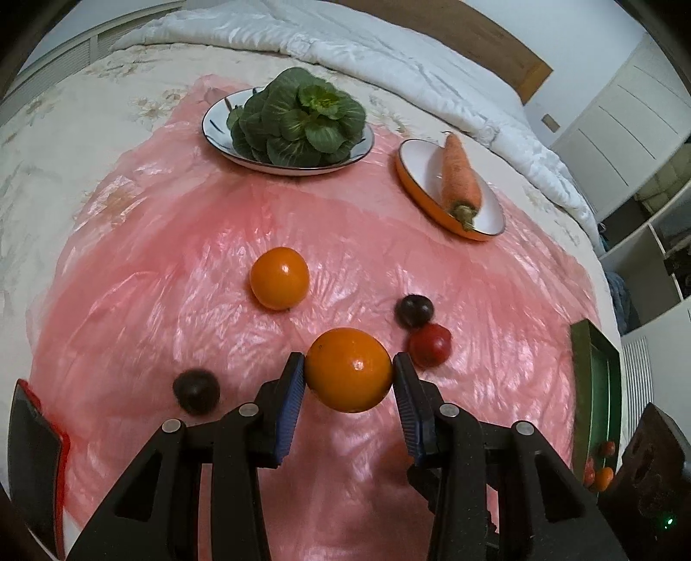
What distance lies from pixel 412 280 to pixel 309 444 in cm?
15.2

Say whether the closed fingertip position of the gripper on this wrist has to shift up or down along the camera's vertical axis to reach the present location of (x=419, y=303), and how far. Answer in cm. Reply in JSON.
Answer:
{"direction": "up", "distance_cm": 2.6}

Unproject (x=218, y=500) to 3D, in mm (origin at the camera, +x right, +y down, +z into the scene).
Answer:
(-28, 46, 39)

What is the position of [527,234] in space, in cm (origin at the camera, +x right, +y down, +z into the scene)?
(29.6, -9.3, 35.4)

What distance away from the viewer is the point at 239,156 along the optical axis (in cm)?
19.4

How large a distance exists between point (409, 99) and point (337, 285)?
1.693 ft

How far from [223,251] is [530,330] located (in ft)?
1.010

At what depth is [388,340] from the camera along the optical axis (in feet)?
0.613

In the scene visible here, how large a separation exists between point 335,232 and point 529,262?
0.951 ft

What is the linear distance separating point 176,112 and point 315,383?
1.106ft

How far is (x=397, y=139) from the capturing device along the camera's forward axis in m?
0.335

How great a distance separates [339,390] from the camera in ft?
0.325

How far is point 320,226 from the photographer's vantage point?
0.682 ft

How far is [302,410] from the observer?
14.6 cm

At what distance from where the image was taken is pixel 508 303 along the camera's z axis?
253mm

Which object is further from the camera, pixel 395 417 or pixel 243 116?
pixel 243 116

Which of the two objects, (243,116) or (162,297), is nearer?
(162,297)

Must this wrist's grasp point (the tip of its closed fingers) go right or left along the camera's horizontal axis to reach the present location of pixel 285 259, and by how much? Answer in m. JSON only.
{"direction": "left", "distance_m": 0.036}

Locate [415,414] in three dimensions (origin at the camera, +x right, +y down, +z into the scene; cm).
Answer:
(2.0, 3.7, 7.1)

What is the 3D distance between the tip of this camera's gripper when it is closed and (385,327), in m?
0.067

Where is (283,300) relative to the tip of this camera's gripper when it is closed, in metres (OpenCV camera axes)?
(-0.037, -0.030, 0.023)

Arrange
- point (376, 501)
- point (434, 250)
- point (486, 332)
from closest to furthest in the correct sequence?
point (376, 501), point (486, 332), point (434, 250)

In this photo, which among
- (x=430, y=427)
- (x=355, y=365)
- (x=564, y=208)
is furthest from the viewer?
(x=564, y=208)

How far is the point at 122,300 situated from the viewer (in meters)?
0.122

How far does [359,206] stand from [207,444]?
220mm

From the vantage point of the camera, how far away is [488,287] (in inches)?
10.04

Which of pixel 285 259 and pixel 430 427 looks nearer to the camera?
pixel 430 427
